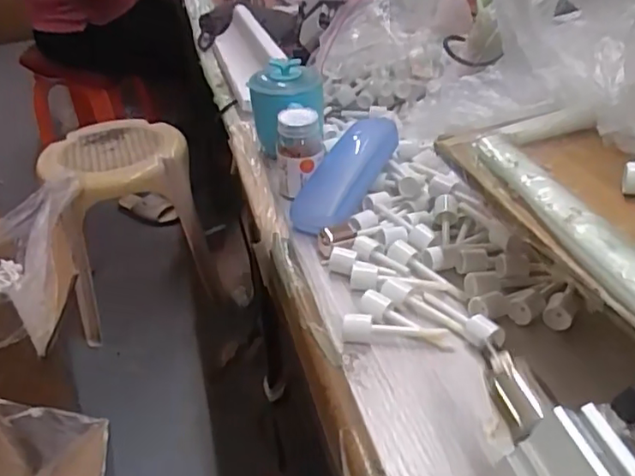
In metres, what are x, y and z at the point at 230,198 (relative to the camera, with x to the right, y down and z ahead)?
(-0.263, -0.120, 1.780)

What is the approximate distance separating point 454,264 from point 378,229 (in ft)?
0.241

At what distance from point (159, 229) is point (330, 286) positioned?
5.162ft

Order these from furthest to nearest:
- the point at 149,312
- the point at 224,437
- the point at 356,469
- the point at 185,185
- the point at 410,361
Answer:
1. the point at 149,312
2. the point at 185,185
3. the point at 224,437
4. the point at 410,361
5. the point at 356,469

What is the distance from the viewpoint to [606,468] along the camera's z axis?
0.770 feet

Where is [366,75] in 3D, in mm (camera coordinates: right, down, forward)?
(63, -209, 757)

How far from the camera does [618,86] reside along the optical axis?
386 mm

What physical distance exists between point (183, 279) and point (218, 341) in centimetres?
20.9

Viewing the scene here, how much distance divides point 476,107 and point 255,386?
0.868 m

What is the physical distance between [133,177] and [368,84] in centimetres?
73.4

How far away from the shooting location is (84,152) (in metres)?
1.452

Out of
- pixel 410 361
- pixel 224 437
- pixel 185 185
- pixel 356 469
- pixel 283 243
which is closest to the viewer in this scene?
pixel 356 469

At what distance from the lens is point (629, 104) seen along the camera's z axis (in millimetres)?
386

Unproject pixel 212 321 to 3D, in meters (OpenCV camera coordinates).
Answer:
(-0.281, 0.223, 1.580)

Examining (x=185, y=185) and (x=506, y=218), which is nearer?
(x=506, y=218)

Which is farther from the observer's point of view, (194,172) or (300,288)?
(194,172)

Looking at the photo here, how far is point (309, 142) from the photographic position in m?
0.570

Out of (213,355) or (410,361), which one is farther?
(213,355)

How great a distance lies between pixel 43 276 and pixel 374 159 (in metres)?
0.686

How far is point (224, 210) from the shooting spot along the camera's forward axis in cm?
181.4

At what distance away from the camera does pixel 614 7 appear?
1.374 feet

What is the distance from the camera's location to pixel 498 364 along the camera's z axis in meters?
0.310

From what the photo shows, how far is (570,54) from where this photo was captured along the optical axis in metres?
0.457
